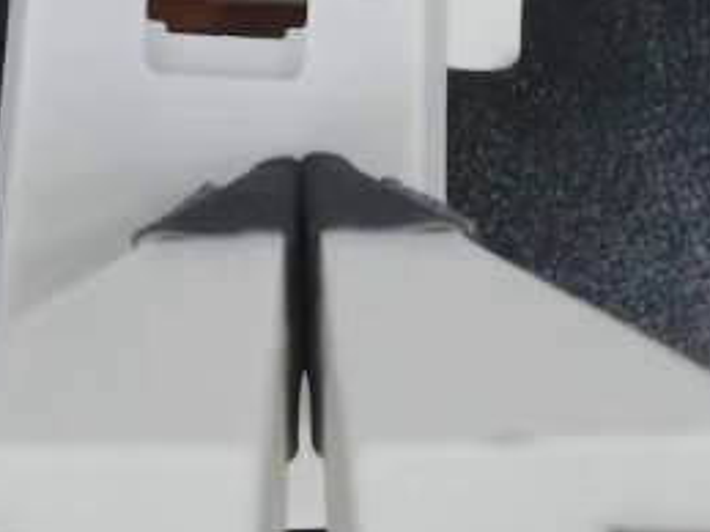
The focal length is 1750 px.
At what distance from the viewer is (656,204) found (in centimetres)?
19.7

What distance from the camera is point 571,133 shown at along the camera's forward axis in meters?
0.197

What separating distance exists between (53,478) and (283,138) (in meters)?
0.105

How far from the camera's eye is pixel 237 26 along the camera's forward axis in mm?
174

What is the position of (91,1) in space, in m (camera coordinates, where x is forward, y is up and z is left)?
(0.170, 0.026, 0.026)

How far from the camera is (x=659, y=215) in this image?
19.7 centimetres

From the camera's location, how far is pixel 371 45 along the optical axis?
170mm

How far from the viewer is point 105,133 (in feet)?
0.553

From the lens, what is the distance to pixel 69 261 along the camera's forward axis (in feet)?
0.549

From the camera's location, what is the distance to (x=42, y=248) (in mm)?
167

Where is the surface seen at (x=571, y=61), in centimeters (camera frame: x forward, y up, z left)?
(19.7, 2.3, -2.4)

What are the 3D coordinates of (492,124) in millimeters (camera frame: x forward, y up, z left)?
(197, 16, -15)

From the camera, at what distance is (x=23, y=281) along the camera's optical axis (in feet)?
0.548
